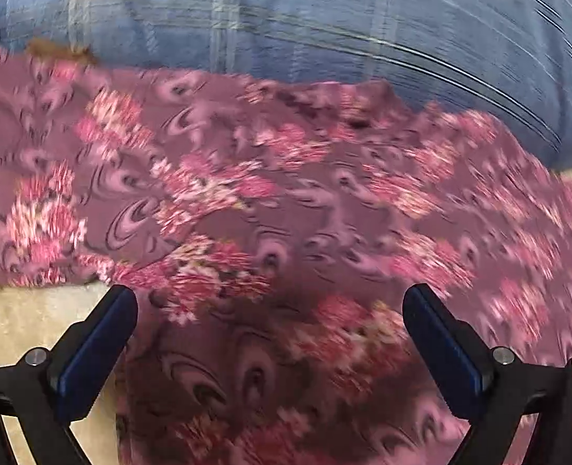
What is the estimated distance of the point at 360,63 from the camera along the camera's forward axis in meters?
0.24

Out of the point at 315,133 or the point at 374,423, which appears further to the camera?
the point at 315,133

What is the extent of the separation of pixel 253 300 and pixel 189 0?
0.705ft

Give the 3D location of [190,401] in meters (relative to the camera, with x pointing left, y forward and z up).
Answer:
(0.039, 0.119, -0.072)

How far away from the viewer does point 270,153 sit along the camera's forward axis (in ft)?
0.73

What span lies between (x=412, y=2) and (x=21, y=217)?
336mm

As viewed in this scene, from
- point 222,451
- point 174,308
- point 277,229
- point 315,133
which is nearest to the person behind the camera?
point 222,451

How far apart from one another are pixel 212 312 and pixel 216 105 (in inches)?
5.97

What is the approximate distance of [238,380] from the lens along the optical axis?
13.0cm

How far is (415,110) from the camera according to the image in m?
0.27

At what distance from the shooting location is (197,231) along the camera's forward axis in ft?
0.56

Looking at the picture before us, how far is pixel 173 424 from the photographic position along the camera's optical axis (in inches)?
4.35

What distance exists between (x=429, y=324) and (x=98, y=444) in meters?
0.14

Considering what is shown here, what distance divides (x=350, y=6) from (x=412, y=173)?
14.8cm

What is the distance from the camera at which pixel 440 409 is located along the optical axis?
0.446 ft

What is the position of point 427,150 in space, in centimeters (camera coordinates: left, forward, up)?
(-12.6, 26.1, 7.0)

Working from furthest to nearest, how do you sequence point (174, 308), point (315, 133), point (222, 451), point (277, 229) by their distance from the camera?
1. point (315, 133)
2. point (277, 229)
3. point (174, 308)
4. point (222, 451)

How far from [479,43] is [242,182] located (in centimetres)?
27.1

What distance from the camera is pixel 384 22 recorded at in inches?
8.70

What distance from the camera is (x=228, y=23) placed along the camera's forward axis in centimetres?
20.4

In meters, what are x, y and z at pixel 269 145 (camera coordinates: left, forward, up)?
(0.012, 0.228, 0.063)

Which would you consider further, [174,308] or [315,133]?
[315,133]

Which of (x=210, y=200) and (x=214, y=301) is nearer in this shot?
(x=214, y=301)
